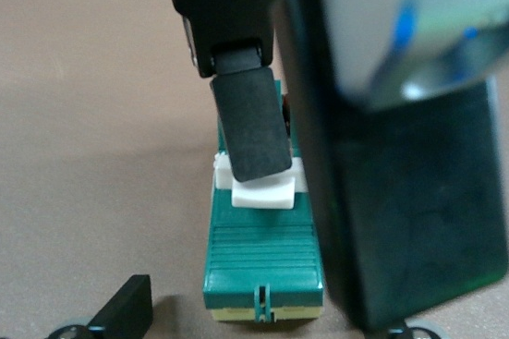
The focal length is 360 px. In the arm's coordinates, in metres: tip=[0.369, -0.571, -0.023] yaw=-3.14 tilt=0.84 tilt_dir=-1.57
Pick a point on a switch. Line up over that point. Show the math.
Switch: pixel (262, 260)
Going straight down, the gripper lands at: (255, 298)
Gap right in the picture ~ 0.005 m
Gap up in the picture ~ -0.003 m
Picture right, in the arm's axes = (cos(yaw), sin(yaw)) = (cos(-3.14), sin(-3.14)) = (-1.000, -0.002)
Picture up, in the arm's axes = (-sin(yaw), cos(yaw)) = (0.002, -1.000)
Move = gap right * picture right + gap up * picture up = 0.005 * (-1.000, -0.002) + (-0.003) * (0.002, -1.000) = (-0.005, 0.003) m
Goal = tip + move = (0.369, -0.571) + (-0.005, 0.003) = (0.364, -0.568) m
Distance to move = sqrt((-0.005)**2 + 0.003**2) = 0.006 m
Lined up already (within 0.02 m)? 0.006 < 0.02, so yes
